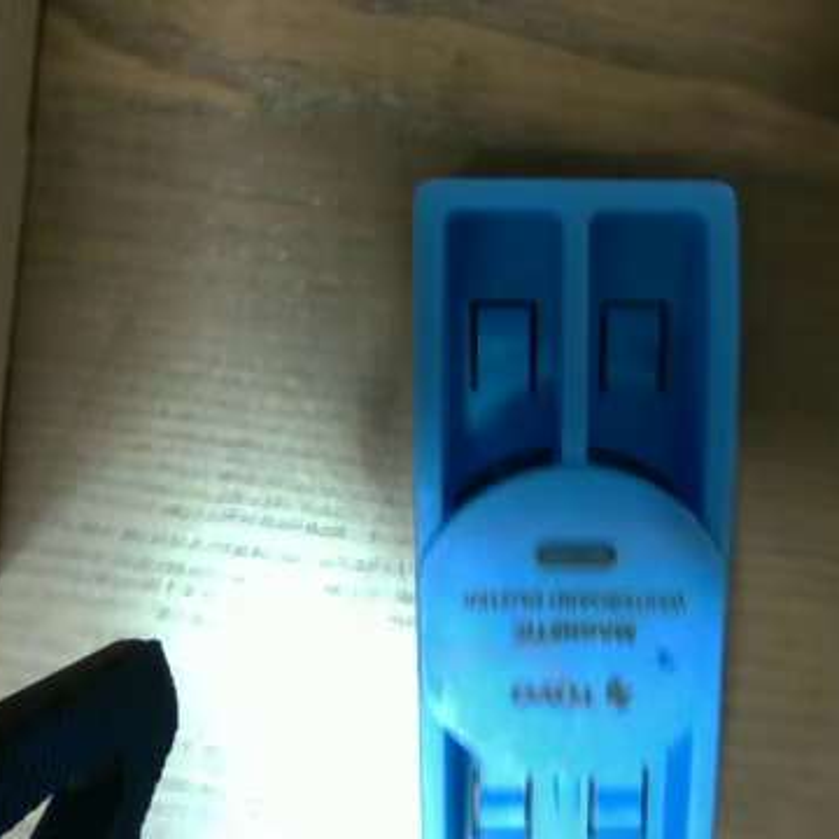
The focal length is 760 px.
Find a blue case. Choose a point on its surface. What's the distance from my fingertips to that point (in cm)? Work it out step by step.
Where the fingertips would meet: pixel (516, 693), depth: about 9.5 cm
Blue case: pixel (574, 269), depth: about 12.1 cm
Ahead = object depth - fingertip depth = 12.1 - 9.5 = 2.6 cm
Right of the fingertips: about 0.9 cm
Down from the fingertips: about -5.8 cm
Total distance = sqrt(ahead^2 + right^2 + down^2) = sqrt(2.6^2 + 0.9^2 + (-5.8)^2) = 6.4 cm
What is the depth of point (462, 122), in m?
0.137
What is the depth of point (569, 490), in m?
0.120
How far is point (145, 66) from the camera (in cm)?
13.5
